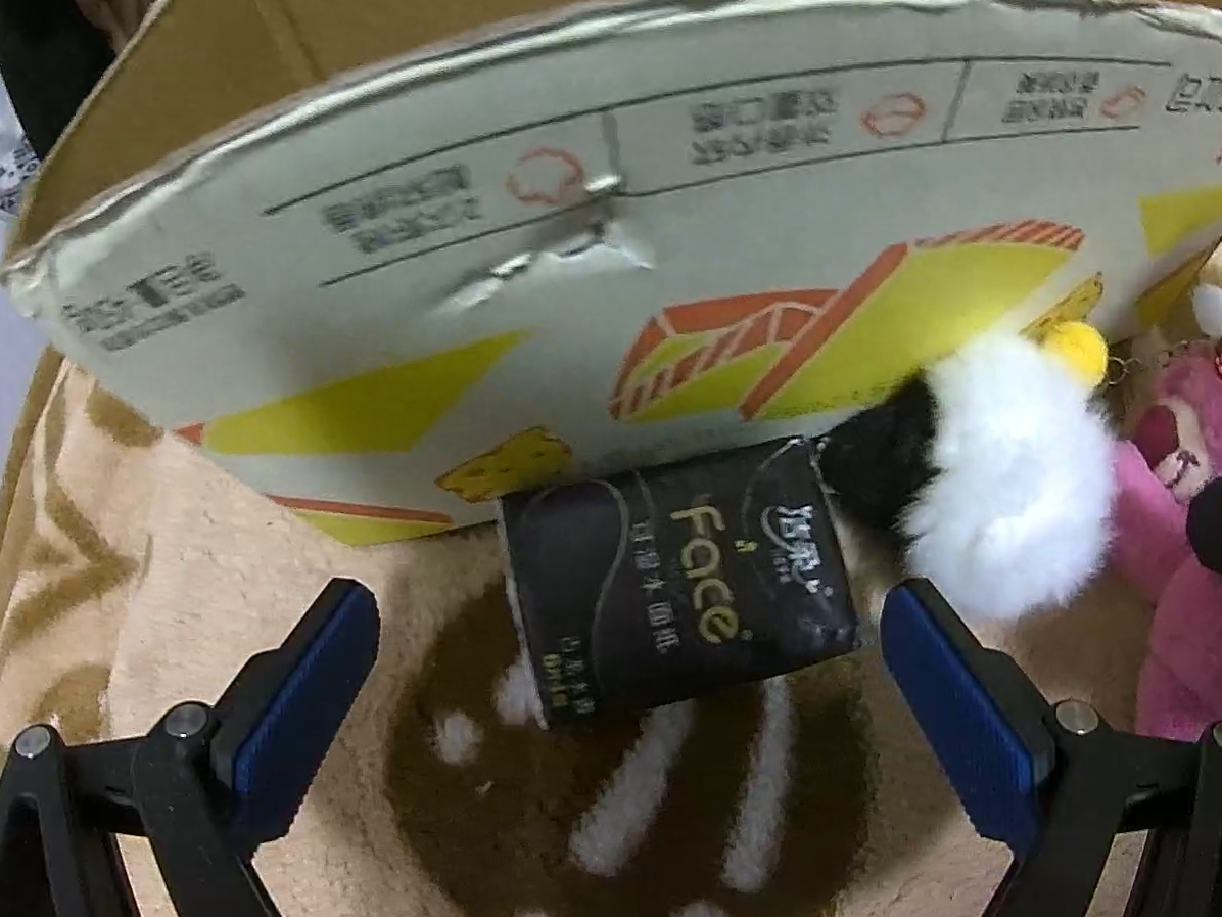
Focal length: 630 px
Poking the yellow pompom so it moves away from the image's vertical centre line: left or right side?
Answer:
Left.
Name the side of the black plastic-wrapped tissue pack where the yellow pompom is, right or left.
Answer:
Right.
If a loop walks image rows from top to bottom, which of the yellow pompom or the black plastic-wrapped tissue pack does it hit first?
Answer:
The yellow pompom.
